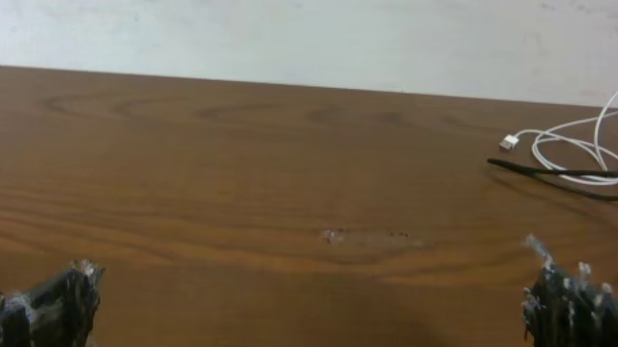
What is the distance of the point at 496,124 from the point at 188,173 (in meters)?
0.377

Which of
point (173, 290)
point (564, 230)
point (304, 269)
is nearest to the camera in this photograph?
point (173, 290)

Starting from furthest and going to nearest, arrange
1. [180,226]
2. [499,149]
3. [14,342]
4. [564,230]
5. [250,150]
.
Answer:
[499,149], [250,150], [564,230], [180,226], [14,342]

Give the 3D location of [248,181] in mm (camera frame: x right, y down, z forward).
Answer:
(-58, 7, 419)

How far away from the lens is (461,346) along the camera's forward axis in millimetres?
286

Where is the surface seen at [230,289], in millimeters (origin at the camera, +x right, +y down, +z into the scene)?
(-55, 82, 311)

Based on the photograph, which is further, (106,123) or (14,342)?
(106,123)

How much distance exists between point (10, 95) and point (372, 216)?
481 mm

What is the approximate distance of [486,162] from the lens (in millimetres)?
473

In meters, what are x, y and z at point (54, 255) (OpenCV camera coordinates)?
(-0.190, 0.062, 0.325)

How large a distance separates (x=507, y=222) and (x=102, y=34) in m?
0.551

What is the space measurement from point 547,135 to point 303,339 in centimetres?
41.5

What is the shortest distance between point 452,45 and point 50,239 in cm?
51.0

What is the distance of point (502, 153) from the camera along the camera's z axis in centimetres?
49.2

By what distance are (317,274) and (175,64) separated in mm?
409

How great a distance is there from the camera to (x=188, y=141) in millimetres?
474

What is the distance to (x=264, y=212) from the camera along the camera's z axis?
1.260ft

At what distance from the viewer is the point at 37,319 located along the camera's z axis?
0.077 metres

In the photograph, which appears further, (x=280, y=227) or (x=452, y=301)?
(x=280, y=227)

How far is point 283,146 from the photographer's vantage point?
1.567 feet

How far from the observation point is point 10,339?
0.071 meters

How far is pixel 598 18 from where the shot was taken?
1.813 ft

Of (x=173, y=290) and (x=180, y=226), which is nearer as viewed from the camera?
(x=173, y=290)
